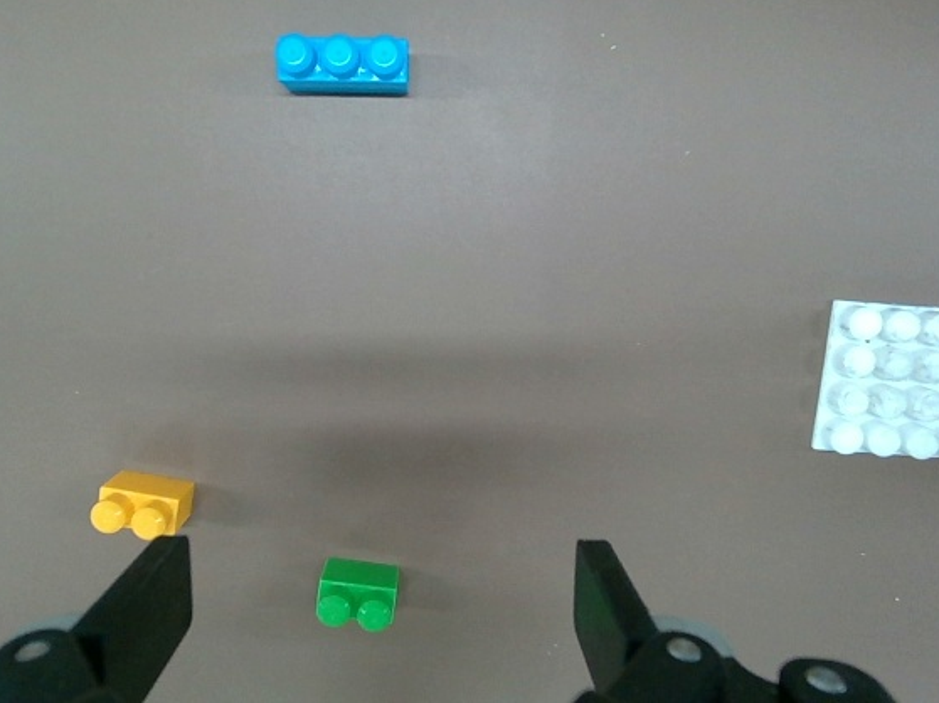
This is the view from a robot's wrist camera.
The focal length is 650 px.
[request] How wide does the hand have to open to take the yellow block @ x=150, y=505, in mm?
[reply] About 69 mm
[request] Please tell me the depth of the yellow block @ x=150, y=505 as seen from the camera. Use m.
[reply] About 0.510 m
